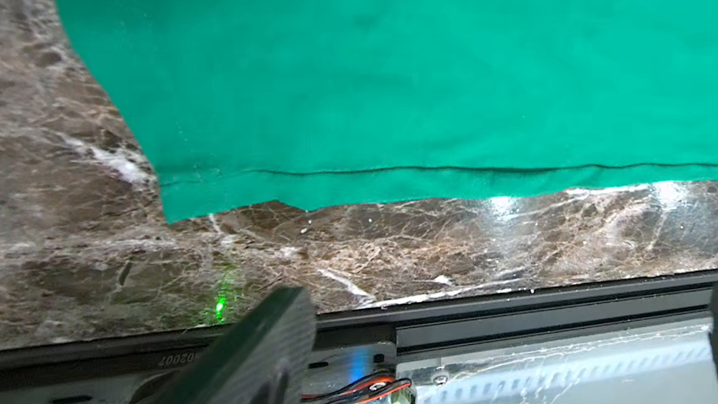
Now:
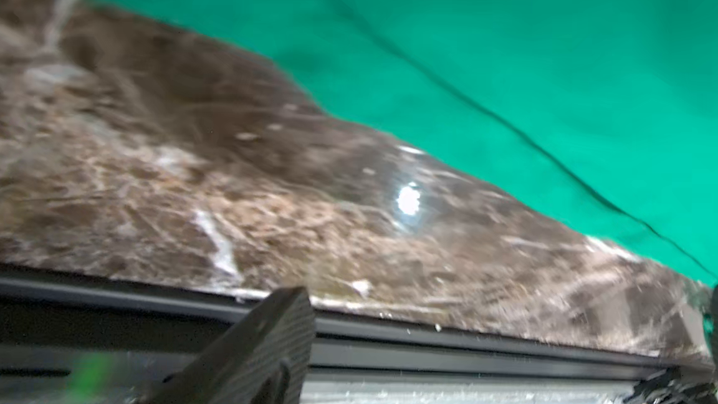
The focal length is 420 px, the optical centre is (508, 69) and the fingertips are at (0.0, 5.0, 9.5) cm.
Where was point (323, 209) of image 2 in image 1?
[371, 247]
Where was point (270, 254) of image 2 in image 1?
[372, 278]
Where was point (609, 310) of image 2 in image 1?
[686, 232]
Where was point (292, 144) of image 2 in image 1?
[324, 225]
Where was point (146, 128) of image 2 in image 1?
[269, 244]
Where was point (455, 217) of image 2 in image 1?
[447, 221]
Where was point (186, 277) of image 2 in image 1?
[347, 303]
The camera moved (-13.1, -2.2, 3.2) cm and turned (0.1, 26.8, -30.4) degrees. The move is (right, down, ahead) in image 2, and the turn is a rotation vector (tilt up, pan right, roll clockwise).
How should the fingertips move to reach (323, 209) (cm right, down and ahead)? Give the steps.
Same point in image 1: (371, 247)
Lens distortion: small
With the camera's turn undone = (371, 247) rotated by (-0.1, -26.8, 30.4) degrees = (-20, 123)
Shift in x = -20 − 323 = -343 px
Pixels from centre = -20 − 508 = -528 px
Depth = (focal length × move right − pixels from centre × move ahead) / shift = (420 × (-13.1) − (-528) × 3.2) / (-343) = (-5502 − (-1689.6)) / (-343) = -3812.4 / (-343) = 11.1 cm
Right of the camera ≈ -4.9 cm
Down from the camera ≈ 3.5 cm
Offset = (right, down, depth) − fingertips = (-4.9, 3.5, 11.1) − (0.0, 5.0, 9.5) = (-4.9, -1.5, 1.6) cm
Would the fingertips close on that exact spot? no
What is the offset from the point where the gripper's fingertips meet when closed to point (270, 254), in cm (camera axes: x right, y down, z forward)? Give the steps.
Same point in image 1: (372, 278)
Lens distortion: small
With the camera's turn undone = (372, 278) rotated by (-0.1, -26.8, 30.4) degrees = (-46, 163)
Shift in x = -46 − 270 = -316 px
Pixels from centre = -46 − 508 = -554 px
Depth = (focal length × move right − pixels from centre × move ahead) / shift = (420 × (-13.1) − (-554) × 3.2) / (-316) = (-5502 − (-1772.8)) / (-316) = -3729.2 / (-316) = 11.8 cm
Right of the camera ≈ -6.7 cm
Down from the camera ≈ 4.9 cm
Offset = (right, down, depth) − fingertips = (-6.7, 4.9, 11.8) − (0.0, 5.0, 9.5) = (-6.7, -0.1, 2.3) cm
Would the fingertips close on that exact spot? no
